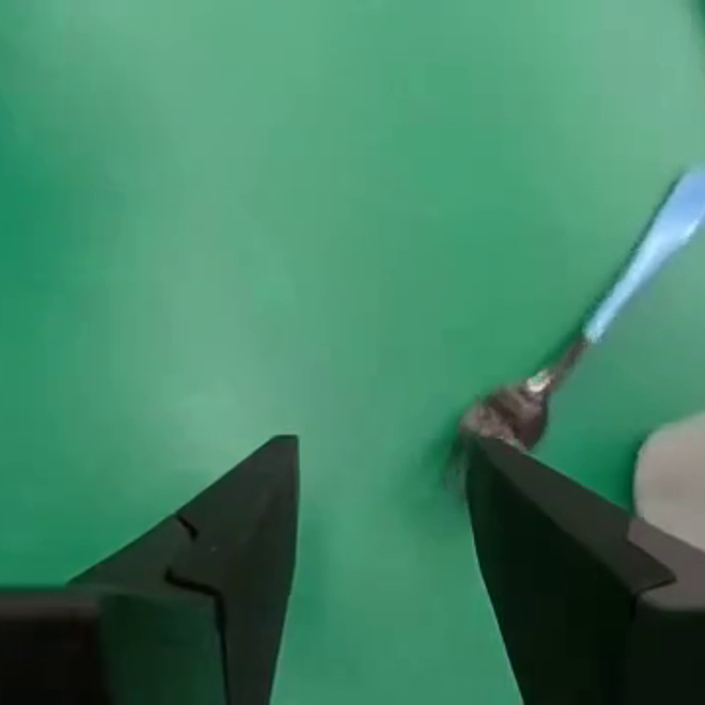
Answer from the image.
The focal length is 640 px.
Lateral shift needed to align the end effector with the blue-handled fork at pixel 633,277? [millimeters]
95 millimeters right

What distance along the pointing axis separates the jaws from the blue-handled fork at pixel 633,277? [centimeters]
11.7 centimeters

